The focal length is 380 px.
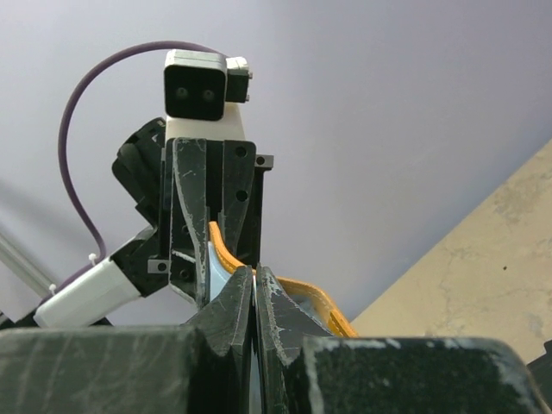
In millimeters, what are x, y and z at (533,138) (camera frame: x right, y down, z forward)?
(469, -125, 698)

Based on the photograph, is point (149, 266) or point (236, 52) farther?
point (236, 52)

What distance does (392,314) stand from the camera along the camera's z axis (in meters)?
0.618

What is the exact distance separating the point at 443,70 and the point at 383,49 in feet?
0.377

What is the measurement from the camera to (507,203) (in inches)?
23.98

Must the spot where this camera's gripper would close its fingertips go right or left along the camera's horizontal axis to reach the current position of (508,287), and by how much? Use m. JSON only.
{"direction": "right", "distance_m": 0.295}

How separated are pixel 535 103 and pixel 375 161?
302mm

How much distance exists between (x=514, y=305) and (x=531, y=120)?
41.7 cm

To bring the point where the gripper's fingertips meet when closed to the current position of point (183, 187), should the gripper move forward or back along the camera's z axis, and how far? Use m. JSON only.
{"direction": "forward", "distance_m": 0.084}

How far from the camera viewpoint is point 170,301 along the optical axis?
0.734 metres

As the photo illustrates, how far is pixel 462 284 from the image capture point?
54.2cm

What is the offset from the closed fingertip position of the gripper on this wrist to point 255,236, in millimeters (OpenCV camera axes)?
(-6, -7, 116)

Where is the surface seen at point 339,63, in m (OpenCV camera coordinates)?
(0.113, -0.257, 0.679)

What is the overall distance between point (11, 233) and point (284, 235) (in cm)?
54.2

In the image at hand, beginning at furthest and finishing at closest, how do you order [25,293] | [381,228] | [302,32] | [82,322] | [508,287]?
[25,293] > [381,228] > [302,32] > [508,287] > [82,322]

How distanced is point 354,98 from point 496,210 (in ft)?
0.997

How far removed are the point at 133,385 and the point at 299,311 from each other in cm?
6.8

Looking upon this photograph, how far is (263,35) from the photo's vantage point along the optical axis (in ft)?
2.198

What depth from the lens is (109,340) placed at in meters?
0.032

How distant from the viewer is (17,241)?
71.9cm

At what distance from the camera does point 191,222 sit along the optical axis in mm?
215

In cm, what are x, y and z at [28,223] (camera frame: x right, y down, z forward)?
(-48.9, 3.3, 71.4)

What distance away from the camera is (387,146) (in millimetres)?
701

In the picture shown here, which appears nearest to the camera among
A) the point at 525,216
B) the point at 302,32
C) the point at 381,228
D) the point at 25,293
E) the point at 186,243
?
the point at 186,243

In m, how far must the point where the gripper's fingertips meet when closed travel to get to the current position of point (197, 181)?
0.106

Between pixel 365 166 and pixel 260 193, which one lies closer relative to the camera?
pixel 260 193

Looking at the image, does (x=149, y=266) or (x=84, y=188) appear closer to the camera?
(x=149, y=266)
